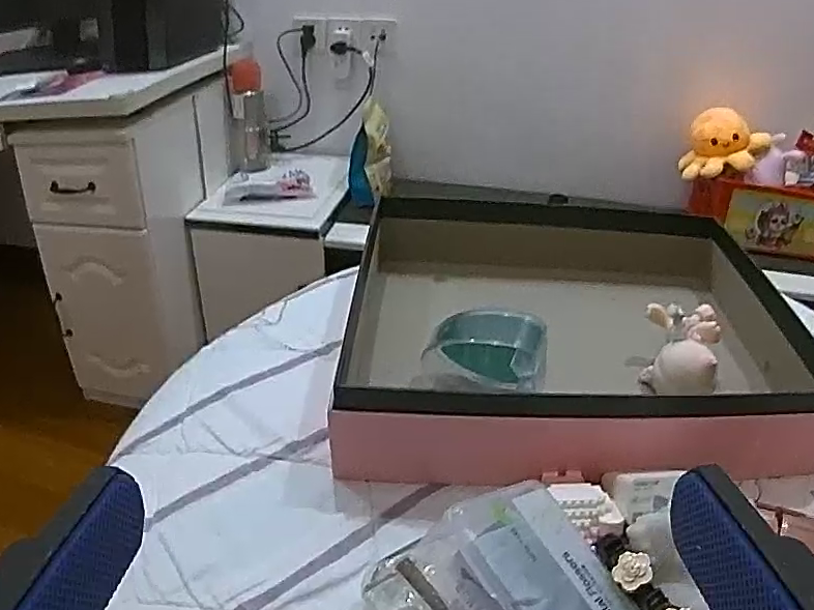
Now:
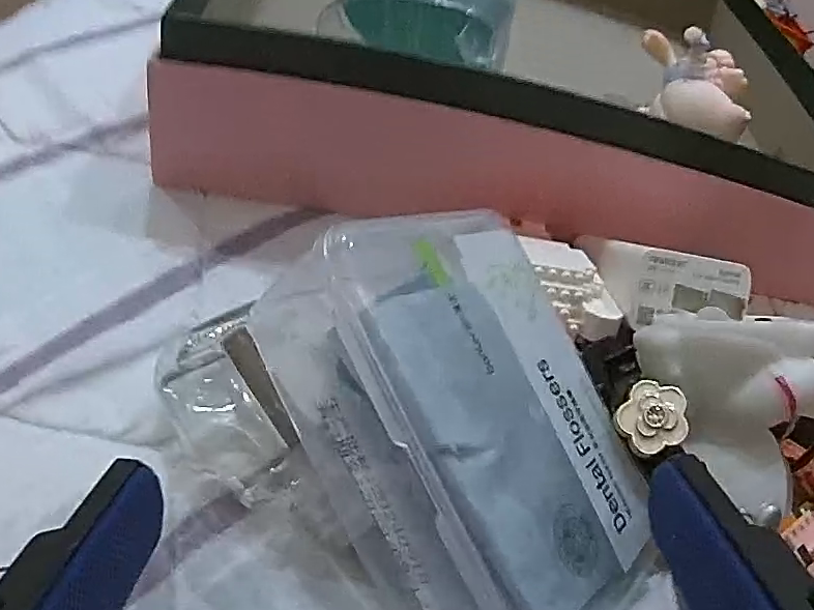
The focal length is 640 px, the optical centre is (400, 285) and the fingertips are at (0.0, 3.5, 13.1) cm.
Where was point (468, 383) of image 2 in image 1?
[526, 569]
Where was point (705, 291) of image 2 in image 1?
[668, 498]
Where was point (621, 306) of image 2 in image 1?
[623, 513]
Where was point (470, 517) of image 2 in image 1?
out of view
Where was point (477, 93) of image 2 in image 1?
[528, 407]
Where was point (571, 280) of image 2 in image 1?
[589, 505]
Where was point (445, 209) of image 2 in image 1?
[511, 482]
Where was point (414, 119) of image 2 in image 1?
[491, 428]
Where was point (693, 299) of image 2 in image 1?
[664, 502]
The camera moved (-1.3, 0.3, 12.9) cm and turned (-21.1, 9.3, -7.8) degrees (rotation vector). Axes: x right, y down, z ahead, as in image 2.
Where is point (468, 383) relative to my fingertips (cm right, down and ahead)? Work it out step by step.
In image 1: (526, 569)
Lens distortion: too large to triangulate
Depth: about 11.4 cm
Right of the camera = (x - centre x) * depth / focal length = (468 - 400) * 11.4 / 640 = 1.2 cm
Down from the camera = (y - centre y) * depth / focal length = (383 - 285) * 11.4 / 640 = 1.7 cm
From the fingertips = (right, down, depth) - fingertips = (1.2, 1.7, 11.4) - (0.0, 3.5, 13.1) = (1.2, -1.8, -1.7) cm
Between the fingers? no
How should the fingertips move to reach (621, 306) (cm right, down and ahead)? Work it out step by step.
In image 1: (623, 513)
Lens distortion: too large to triangulate
Depth: about 16.3 cm
Right of the camera: about 5.9 cm
Down from the camera: about 0.5 cm
From the fingertips = (right, down, depth) - fingertips = (5.9, 0.5, 16.3) - (0.0, 3.5, 13.1) = (5.9, -3.0, 3.2) cm
Between the fingers? no
